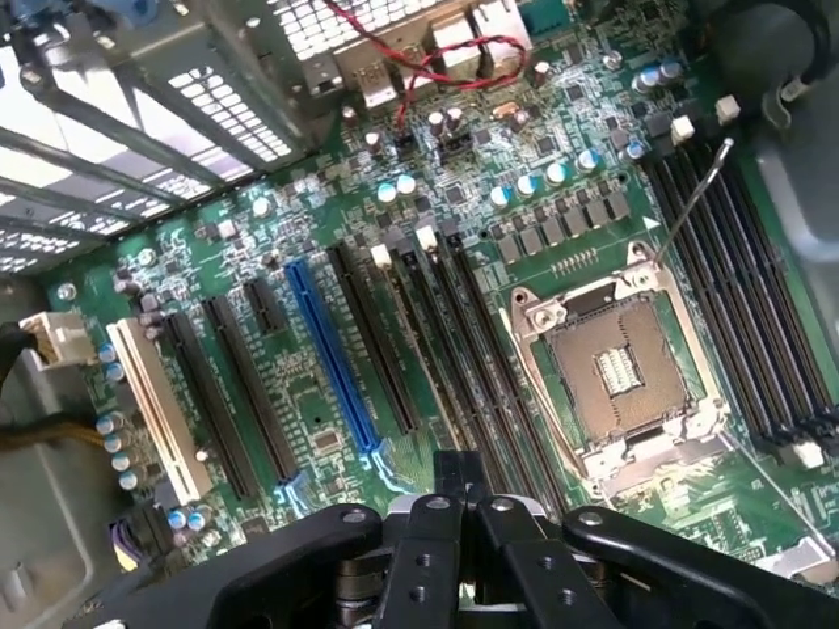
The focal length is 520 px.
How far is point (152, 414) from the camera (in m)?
0.226
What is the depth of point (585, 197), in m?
0.231
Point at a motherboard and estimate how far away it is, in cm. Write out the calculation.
Position in the image: (450, 282)
Edges: (49, 294), (806, 294)
Size in the image = 806 - 49 = 757 px
Real size ~ 34.9 cm
Distance = focal length * real size / size in the image = 520 * 34.9 / 757 = 24.0 cm
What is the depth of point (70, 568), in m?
0.205
